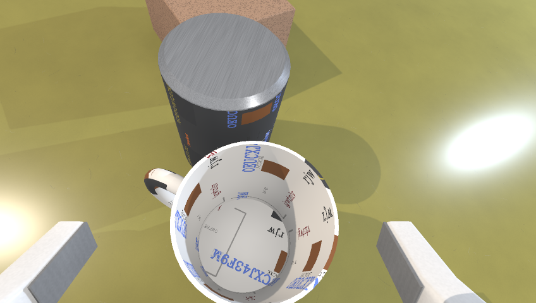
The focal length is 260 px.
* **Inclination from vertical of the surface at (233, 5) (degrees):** 90 degrees
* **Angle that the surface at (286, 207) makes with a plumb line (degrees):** 3 degrees
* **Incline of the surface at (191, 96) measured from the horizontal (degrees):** 46 degrees
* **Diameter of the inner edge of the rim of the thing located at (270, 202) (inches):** 2.9 inches
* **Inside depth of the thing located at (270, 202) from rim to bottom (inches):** 3.6 inches
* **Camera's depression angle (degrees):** 61 degrees
